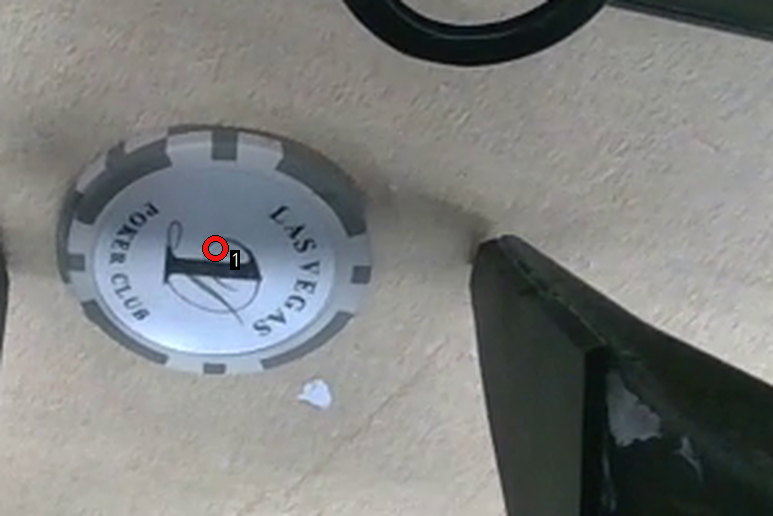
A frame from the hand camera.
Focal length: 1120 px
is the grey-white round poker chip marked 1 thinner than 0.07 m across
Yes
